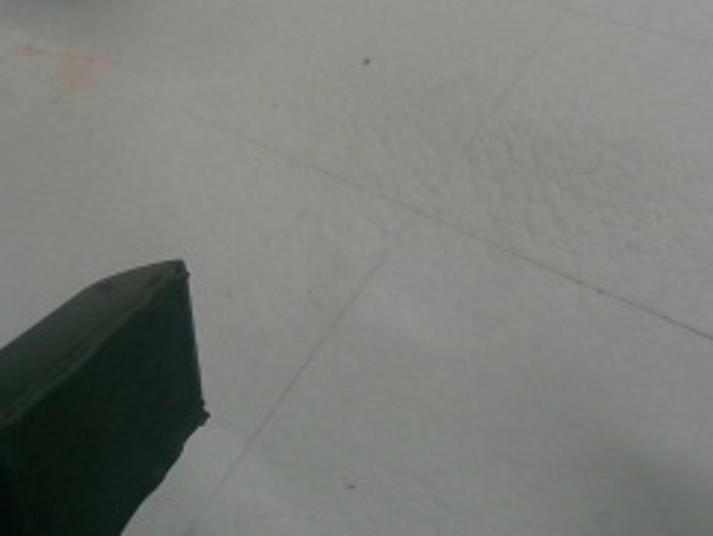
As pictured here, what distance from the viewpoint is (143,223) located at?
0.676 feet

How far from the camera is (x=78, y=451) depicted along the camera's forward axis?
71 millimetres

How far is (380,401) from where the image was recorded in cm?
15.6

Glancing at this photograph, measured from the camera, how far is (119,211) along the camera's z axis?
21.1cm

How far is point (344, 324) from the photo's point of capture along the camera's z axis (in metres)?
0.169

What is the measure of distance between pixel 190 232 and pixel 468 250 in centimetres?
8.4

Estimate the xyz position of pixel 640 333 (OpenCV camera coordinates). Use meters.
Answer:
(0.068, 0.016, 0.146)

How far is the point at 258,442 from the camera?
0.160 metres

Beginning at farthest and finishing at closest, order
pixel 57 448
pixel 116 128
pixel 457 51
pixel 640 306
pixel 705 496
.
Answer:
pixel 116 128 > pixel 457 51 > pixel 640 306 > pixel 705 496 > pixel 57 448

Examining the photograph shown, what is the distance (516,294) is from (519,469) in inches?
1.70

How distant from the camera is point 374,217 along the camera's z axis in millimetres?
184

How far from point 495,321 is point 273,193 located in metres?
0.080

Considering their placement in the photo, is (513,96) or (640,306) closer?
(640,306)

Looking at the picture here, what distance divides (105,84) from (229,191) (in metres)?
0.081

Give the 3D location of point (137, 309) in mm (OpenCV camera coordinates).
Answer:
(-26, 5, 82)

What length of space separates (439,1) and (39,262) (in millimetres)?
156

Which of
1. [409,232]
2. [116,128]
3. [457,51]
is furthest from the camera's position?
[116,128]

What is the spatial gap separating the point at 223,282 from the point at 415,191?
0.195 feet

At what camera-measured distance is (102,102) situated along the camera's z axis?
24.2 centimetres

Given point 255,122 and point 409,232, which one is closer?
point 409,232

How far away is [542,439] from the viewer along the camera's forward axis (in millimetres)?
141

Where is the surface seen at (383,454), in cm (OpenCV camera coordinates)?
(0.7, 4.3, 15.0)

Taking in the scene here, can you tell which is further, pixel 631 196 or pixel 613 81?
pixel 613 81
